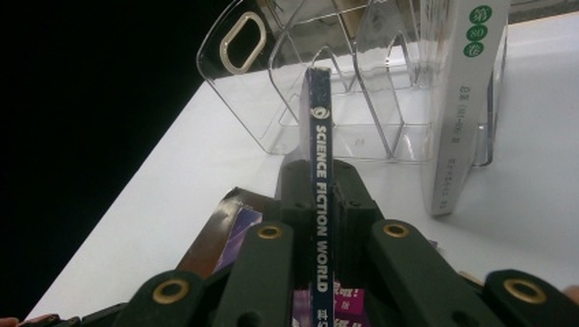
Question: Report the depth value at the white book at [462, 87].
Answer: 13.2 centimetres

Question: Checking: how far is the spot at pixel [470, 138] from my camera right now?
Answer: 15.6 centimetres

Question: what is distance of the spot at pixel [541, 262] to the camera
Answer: 18.1 centimetres

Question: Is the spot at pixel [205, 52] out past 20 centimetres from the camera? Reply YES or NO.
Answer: YES

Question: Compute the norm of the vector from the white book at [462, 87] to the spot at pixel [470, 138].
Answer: 3.6 centimetres

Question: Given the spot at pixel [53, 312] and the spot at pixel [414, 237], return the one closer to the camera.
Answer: the spot at pixel [414, 237]

